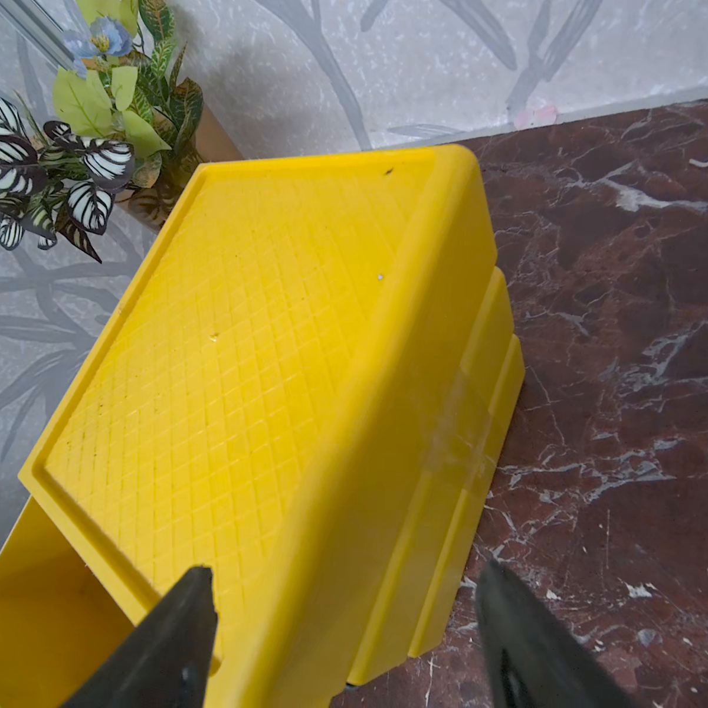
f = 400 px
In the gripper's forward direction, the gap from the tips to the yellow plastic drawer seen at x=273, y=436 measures 58 millimetres.
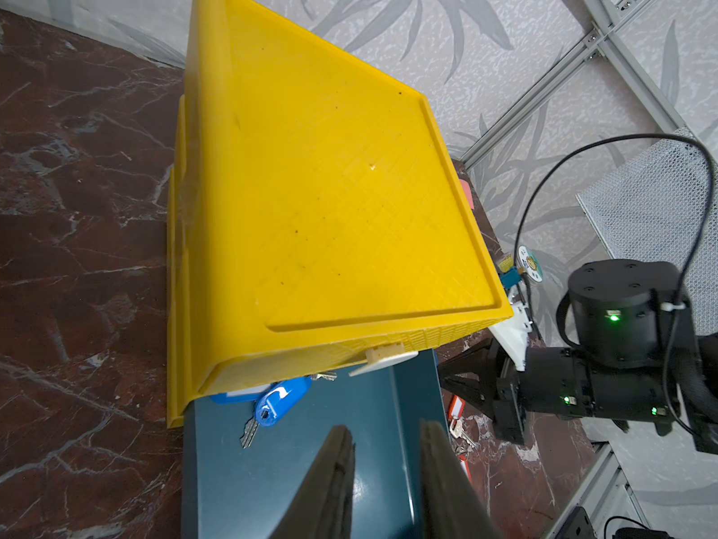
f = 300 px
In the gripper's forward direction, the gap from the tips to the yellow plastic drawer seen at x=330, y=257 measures 67 millimetres.
